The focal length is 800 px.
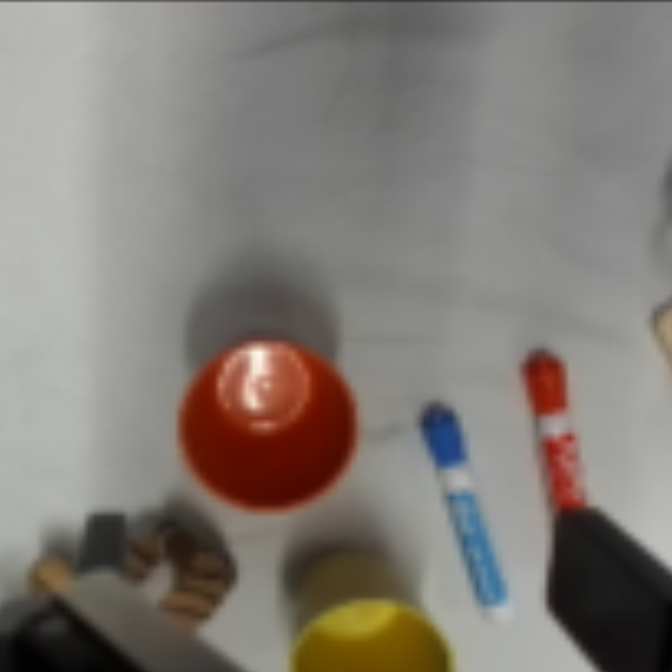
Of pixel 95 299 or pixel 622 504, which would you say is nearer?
pixel 95 299

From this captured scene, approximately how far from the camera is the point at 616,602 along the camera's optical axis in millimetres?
134

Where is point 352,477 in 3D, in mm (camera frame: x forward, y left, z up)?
(438, -8, -77)

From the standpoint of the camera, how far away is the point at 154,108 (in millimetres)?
399

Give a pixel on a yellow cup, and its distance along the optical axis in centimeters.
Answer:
(372, 662), 42.5 centimeters

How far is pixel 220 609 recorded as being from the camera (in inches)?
17.22

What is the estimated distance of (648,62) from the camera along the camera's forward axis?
429mm

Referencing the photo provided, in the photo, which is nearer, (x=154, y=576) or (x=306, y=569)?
(x=154, y=576)

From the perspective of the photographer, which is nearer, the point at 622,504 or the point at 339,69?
the point at 339,69

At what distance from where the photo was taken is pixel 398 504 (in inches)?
17.45

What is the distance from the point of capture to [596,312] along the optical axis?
1.451ft

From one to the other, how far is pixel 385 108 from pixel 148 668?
1.194 feet

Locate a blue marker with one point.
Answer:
(464, 504)

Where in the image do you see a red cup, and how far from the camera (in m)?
[266,424], 0.416 m

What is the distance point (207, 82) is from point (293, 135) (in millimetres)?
49

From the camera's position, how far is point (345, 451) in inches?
14.30

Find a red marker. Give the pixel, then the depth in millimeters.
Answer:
(556,424), 434 millimeters

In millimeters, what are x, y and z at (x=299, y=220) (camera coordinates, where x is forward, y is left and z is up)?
(416, 20, 58)

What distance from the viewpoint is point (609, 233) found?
438mm

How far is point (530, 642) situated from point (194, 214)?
0.302 m

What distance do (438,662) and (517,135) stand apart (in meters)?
0.262
